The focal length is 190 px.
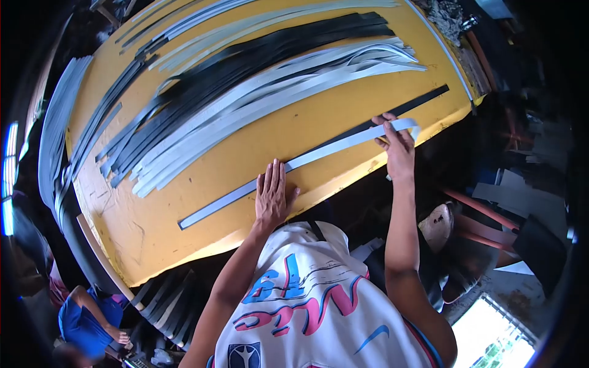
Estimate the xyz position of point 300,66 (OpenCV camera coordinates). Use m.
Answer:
(0.026, -0.367, 0.449)

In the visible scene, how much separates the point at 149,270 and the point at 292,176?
64.6 cm

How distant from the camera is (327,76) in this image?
0.453m

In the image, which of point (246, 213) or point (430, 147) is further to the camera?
point (430, 147)

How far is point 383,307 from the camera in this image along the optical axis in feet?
0.703

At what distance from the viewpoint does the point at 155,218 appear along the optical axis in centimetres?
50.2

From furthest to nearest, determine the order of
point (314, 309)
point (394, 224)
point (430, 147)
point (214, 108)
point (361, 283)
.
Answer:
point (430, 147)
point (214, 108)
point (394, 224)
point (361, 283)
point (314, 309)

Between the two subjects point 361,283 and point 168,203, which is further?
point 168,203

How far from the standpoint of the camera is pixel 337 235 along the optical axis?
0.541 m

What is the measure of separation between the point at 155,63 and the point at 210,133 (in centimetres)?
39.6

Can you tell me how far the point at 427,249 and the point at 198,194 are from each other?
113.1cm

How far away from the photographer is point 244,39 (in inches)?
16.80

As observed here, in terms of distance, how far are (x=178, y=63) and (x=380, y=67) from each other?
674mm

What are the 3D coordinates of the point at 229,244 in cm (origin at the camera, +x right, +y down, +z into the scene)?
(-19.3, 15.5, 55.3)

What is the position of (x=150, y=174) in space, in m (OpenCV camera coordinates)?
(-0.441, -0.064, 0.467)

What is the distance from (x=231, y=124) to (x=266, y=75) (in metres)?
0.172

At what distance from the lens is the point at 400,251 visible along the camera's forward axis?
0.348 meters

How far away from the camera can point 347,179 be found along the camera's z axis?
0.566m

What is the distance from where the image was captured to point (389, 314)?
198mm

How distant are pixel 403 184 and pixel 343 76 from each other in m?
0.354

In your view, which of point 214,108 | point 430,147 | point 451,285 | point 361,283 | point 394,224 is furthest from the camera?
point 430,147

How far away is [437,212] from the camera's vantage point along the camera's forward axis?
0.934 metres

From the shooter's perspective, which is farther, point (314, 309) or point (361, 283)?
point (361, 283)
